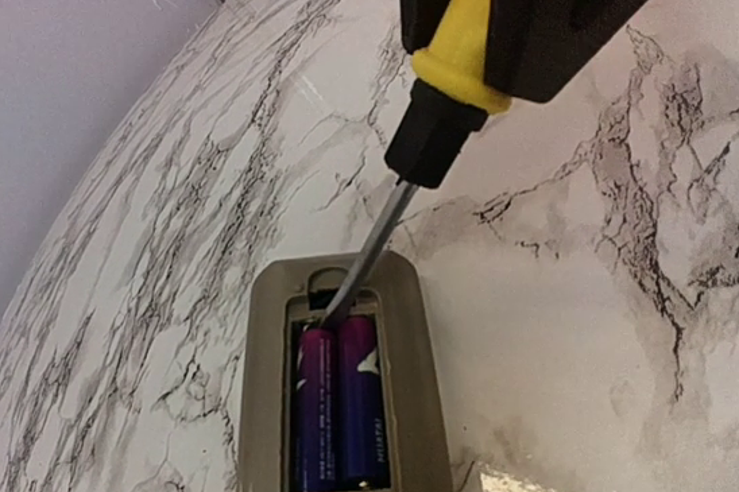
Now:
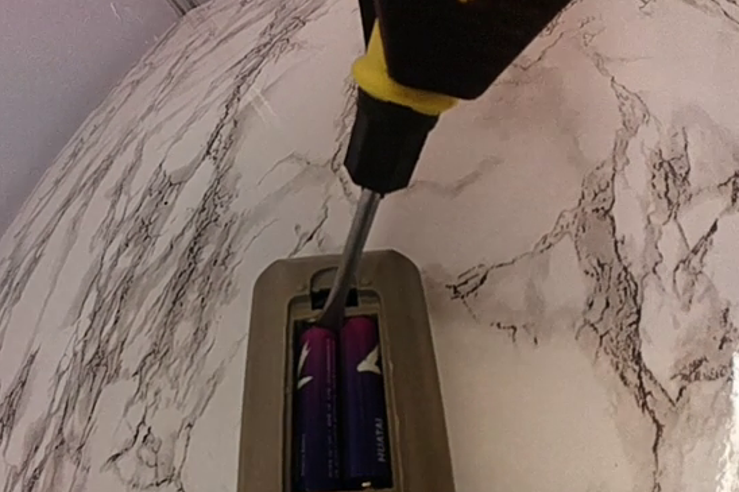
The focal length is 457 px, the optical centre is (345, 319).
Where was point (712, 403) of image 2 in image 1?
[731, 307]
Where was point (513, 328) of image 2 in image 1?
[535, 245]
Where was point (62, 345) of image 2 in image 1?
[117, 305]
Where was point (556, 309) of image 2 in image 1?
[576, 227]
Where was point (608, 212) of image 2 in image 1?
[624, 140]
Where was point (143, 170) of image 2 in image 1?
[192, 142]
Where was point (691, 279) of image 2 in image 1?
[704, 195]
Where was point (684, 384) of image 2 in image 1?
[702, 290]
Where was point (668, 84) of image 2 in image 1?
[681, 27]
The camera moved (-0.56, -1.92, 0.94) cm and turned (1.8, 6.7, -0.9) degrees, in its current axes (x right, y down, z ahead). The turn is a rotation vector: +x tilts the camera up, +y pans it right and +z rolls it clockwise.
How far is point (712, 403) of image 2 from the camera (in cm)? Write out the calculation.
In image 1: (731, 307)
Lens distortion: too large to triangulate
Estimated depth ≈ 8.5 cm
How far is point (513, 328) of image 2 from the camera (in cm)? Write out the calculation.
In image 1: (535, 245)
Lens distortion: too large to triangulate
Estimated depth ≈ 12.1 cm
